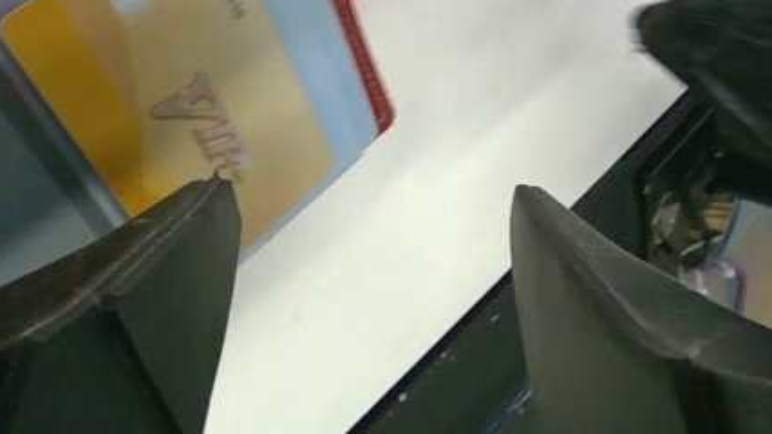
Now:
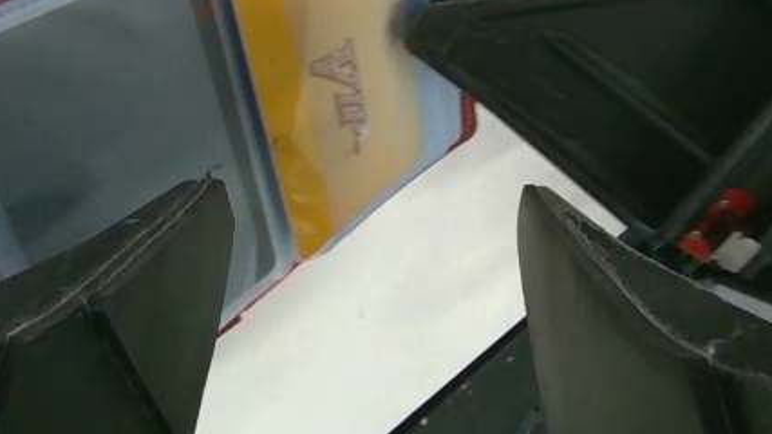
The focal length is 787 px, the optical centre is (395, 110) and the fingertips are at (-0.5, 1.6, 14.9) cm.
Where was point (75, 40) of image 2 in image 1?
out of view
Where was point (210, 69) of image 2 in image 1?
[27, 144]
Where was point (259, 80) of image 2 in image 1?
[86, 143]
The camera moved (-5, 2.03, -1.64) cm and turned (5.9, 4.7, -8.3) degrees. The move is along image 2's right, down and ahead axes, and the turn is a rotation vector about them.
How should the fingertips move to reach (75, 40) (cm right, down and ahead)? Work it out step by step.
Same point in image 1: out of view, so can't triangulate
Estimated depth ~ 14.7 cm
Right of the camera = (x - centre x) * depth / focal length = (75 - 395) * 14.7 / 787 = -6.0 cm
Down from the camera = (y - centre y) * depth / focal length = (40 - 110) * 14.7 / 787 = -1.3 cm
Offset = (right, down, depth) - fingertips = (-6.0, -1.3, 14.7) - (-0.5, 1.6, 14.9) = (-5.5, -2.9, -0.2) cm
Between the fingers? no
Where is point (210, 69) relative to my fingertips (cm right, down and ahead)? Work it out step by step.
Same point in image 1: (27, 144)
Lens distortion: small
Without the rotation = (27, 144) rotated by (-5.9, -4.7, 8.3) degrees = (-65, 168)
Parallax in x = -65 - 210 = -275 px
Pixels from centre = -65 - 395 = -460 px
Depth = (focal length * move right - pixels from centre * move ahead) / parallax = (787 * (-5) - (-460) * (-1.64)) / (-275) = (-3935 - 754.4) / (-275) = -4689.4 / (-275) = 17.1 cm
Right of the camera = (x - centre x) * depth / focal length = (210 - 395) * 17.1 / 787 = -4.0 cm
Down from the camera = (y - centre y) * depth / focal length = (69 - 110) * 17.1 / 787 = -0.9 cm
Offset = (right, down, depth) - fingertips = (-4.0, -0.9, 17.1) - (-0.5, 1.6, 14.9) = (-3.5, -2.5, 2.2) cm
Between the fingers? no
